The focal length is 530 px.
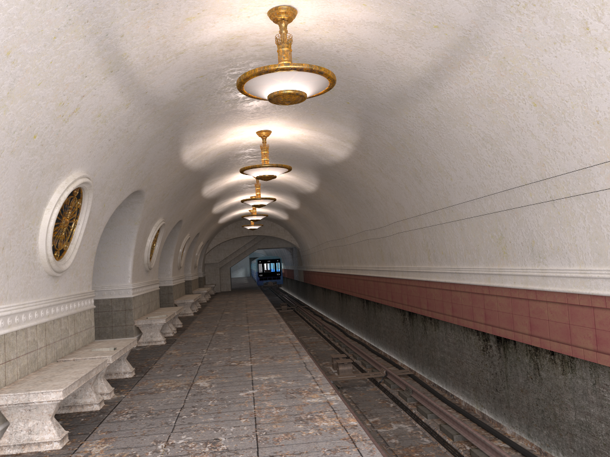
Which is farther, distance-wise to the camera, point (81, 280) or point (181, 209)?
point (181, 209)

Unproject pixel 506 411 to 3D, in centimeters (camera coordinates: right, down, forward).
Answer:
(278, 253, 731)

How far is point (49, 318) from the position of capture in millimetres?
5862

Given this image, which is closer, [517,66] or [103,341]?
[517,66]

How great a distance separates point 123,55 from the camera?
16.2 feet

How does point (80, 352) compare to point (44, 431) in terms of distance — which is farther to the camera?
point (80, 352)

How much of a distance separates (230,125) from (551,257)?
224 inches

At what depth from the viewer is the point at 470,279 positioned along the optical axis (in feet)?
26.1

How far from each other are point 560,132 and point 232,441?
410 centimetres

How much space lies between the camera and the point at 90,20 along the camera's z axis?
413 cm

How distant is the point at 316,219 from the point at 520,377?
13.0 m

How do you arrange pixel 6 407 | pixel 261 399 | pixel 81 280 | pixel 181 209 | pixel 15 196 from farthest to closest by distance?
pixel 181 209
pixel 81 280
pixel 261 399
pixel 15 196
pixel 6 407

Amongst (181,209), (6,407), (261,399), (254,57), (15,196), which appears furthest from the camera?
(181,209)

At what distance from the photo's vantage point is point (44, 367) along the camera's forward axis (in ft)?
18.4

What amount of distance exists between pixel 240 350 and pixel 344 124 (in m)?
4.25

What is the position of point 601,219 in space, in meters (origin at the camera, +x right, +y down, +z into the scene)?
(2.77, -0.09, 4.94)

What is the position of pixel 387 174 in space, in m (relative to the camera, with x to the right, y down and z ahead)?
(1.54, -1.01, 9.85)

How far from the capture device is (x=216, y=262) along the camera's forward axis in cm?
2974

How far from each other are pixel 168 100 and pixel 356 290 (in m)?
10.6

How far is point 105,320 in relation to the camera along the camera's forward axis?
403 inches

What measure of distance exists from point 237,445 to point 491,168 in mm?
4387

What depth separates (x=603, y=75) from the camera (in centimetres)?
418

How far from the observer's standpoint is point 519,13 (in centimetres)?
434
